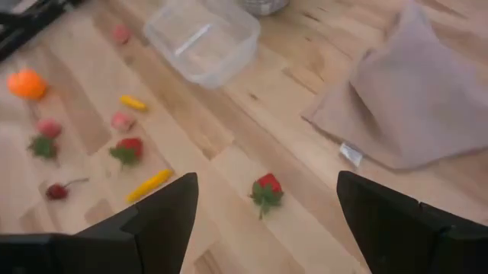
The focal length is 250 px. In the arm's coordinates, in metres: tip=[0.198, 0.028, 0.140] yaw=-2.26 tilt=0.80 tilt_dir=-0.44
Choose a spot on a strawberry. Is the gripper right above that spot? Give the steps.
Strawberry: at (267, 188)
Going straight down, the gripper lands at: (295, 220)
Gap right in the image ≈ -0.025 m
Gap up in the image ≈ 0.030 m
Image right, in the arm's axes = (cos(yaw), sin(yaw)) = (cos(-2.26), sin(-2.26)) = (-0.636, -0.772)
Image up, in the arm's axes = (-sin(yaw), cos(yaw)) = (0.772, -0.636)
Move = gap right * image right + gap up * image up = -0.025 * (-0.636, -0.772) + 0.030 * (0.772, -0.636) = (0.039, 0.000) m
New position = tip + move = (0.198, 0.028) + (0.039, 0.000) = (0.237, 0.028) m
Length of the move = sqrt(0.039^2 + 0.000^2) = 0.039 m
Lined up (within 0.02 m)? 0.039 >= 0.02, so no
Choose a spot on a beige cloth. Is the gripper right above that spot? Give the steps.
Beige cloth: at (404, 99)
Going straight down, the gripper lands at: (295, 220)
Gap right in the image ≈ 0.117 m
Gap up in the image ≈ 0.105 m
Image right, in the arm's axes = (cos(yaw), sin(yaw)) = (cos(-2.26), sin(-2.26)) = (-0.636, -0.772)
Image up, in the arm's axes = (-sin(yaw), cos(yaw)) = (0.772, -0.636)
Move = gap right * image right + gap up * image up = 0.117 * (-0.636, -0.772) + 0.105 * (0.772, -0.636) = (0.007, -0.157) m
New position = tip + move = (0.198, 0.028) + (0.007, -0.157) = (0.205, -0.129) m
Length of the move = sqrt(0.007^2 + (-0.157)^2) = 0.157 m
Lined up (within 0.02 m)? 0.157 >= 0.02, so no
